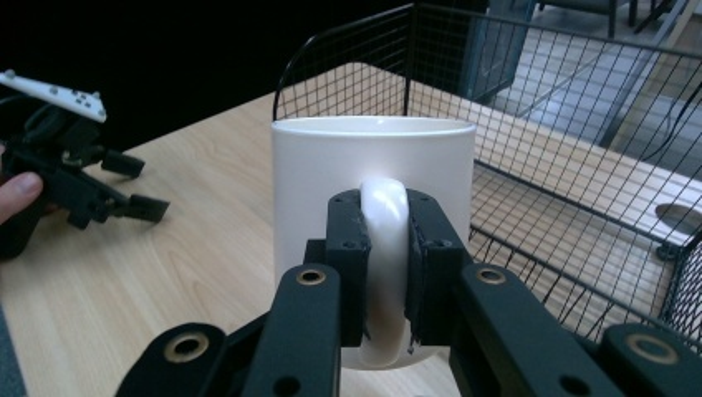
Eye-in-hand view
Which has the larger distance to the camera, the mug at [373, 174] or the spot at pixel [466, 106]?
Answer: the spot at pixel [466, 106]
What's nearer the camera in this picture, the basket at [578, 156] or the spot at pixel [149, 214]?
Answer: the spot at pixel [149, 214]
Give me the depth of the spot at pixel [239, 303]. Give it in mm.
Answer: 299 mm
From the camera, how far is the spot at pixel [131, 204]? Give it in mm.
Answer: 337 mm
Which is the more faraway one, the spot at pixel [562, 280] or the spot at pixel [543, 90]?
Answer: the spot at pixel [543, 90]
